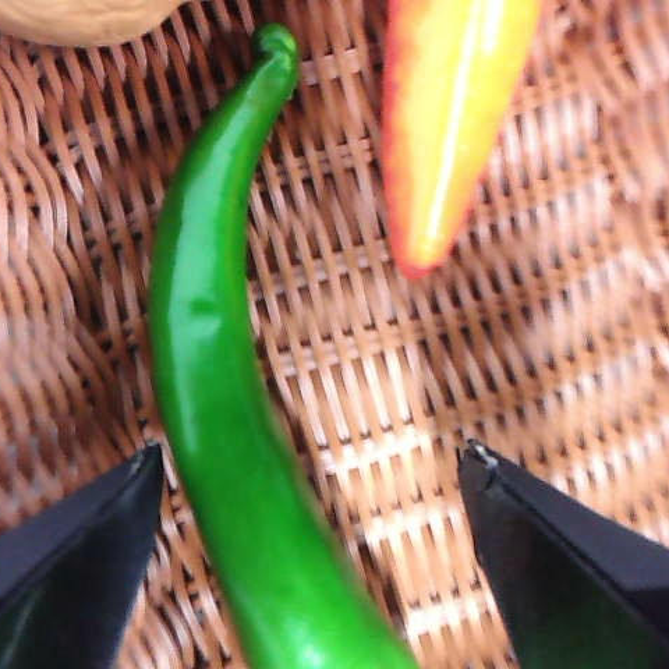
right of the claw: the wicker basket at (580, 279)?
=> Yes
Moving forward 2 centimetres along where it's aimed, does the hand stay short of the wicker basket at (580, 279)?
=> Yes
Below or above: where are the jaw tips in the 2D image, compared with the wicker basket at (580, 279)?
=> Below
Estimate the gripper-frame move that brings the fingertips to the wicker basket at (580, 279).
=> 7.1 centimetres right / 2.7 centimetres up / 4.7 centimetres forward
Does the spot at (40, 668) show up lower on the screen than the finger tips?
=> Yes
